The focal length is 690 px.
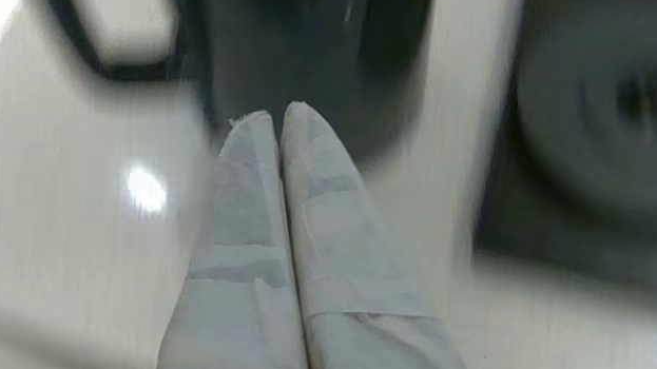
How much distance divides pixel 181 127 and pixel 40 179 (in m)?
0.099

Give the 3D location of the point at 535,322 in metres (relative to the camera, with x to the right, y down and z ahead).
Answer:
(0.106, 0.072, 0.383)

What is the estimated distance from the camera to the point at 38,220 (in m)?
0.410

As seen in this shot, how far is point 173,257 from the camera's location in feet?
1.302

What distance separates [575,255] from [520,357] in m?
0.065

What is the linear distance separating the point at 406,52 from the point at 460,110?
10.8 cm

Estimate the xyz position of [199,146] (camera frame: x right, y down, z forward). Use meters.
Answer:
(-0.084, -0.025, 0.431)

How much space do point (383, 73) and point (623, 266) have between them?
0.168 meters

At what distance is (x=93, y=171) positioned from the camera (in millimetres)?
426

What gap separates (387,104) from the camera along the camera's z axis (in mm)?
374

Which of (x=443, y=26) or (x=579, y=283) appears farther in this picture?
(x=443, y=26)

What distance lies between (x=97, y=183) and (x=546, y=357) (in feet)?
0.911

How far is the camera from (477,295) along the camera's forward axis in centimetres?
38.9

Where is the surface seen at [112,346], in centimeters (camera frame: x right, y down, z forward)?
(-12.3, 9.2, 37.4)

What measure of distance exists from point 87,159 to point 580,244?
0.299 meters

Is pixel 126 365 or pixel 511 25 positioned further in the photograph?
pixel 511 25

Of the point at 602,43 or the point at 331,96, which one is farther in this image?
the point at 602,43

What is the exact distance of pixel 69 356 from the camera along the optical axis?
381 mm

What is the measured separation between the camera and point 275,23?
0.300m

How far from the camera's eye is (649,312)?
383mm

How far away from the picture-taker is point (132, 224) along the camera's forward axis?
1.341ft
